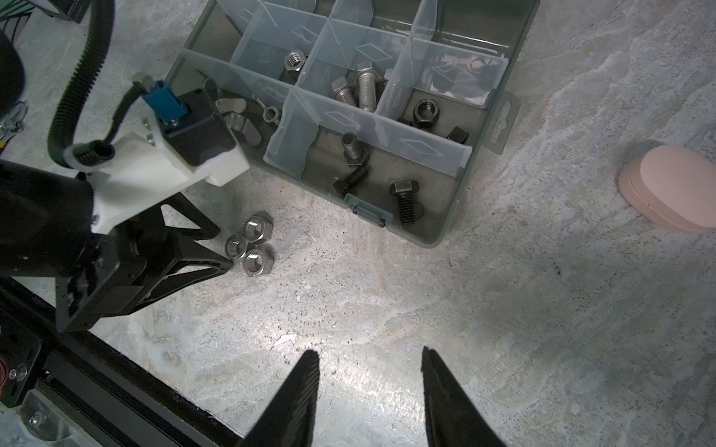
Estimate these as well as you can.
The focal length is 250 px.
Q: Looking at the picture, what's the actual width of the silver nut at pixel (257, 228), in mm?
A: 27mm
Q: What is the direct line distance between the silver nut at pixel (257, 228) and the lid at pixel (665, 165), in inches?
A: About 13in.
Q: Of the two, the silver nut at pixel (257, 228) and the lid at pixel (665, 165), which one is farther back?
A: The silver nut lies farther out.
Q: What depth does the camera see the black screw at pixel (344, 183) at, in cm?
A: Estimated at 22cm.
